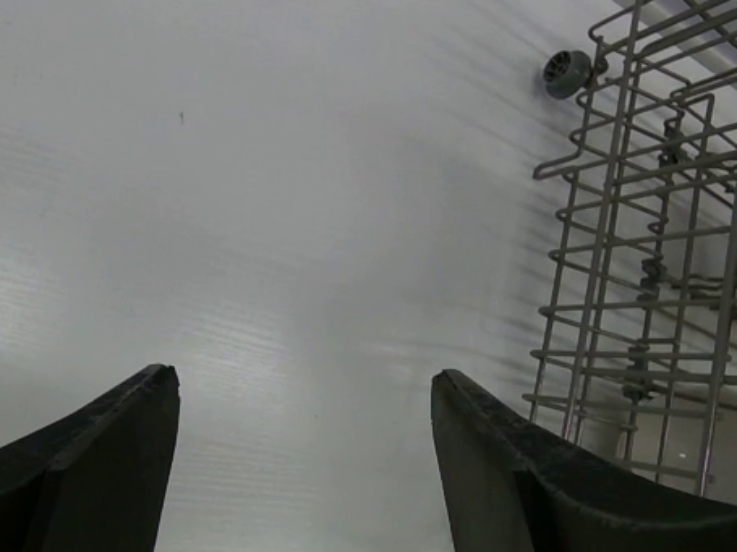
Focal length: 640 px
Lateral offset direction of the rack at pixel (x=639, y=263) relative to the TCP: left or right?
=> right
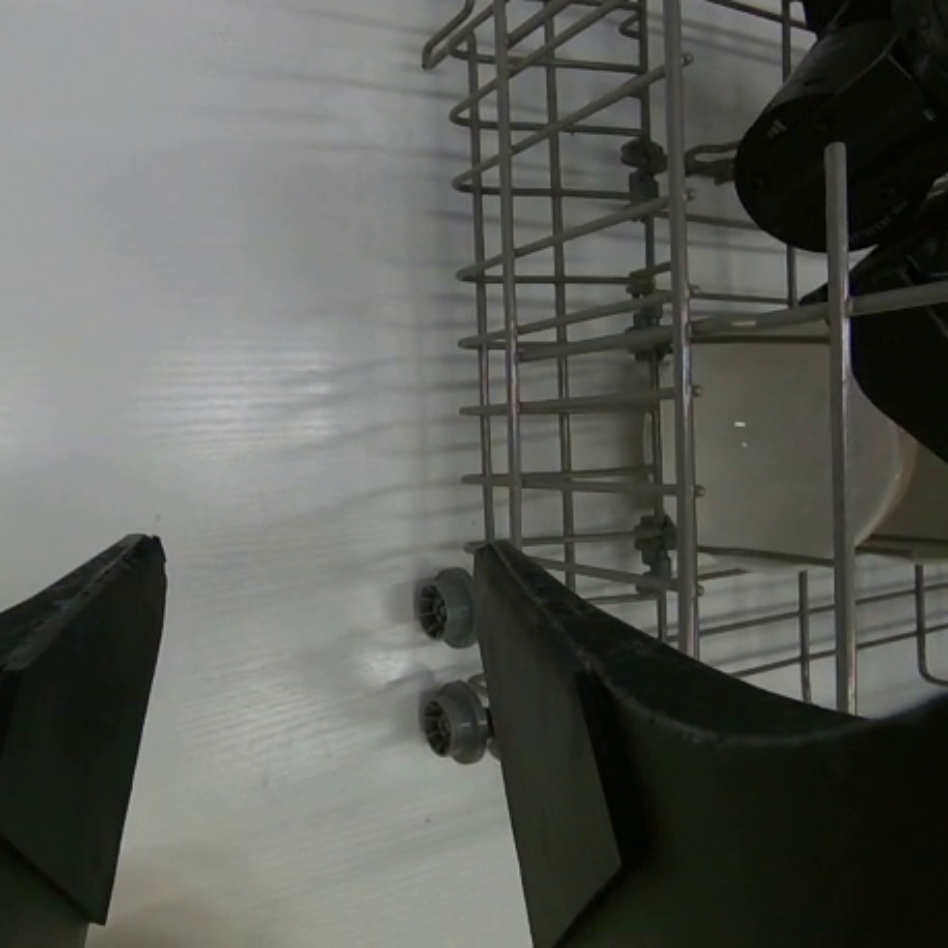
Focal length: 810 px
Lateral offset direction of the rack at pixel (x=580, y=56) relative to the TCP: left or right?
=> right
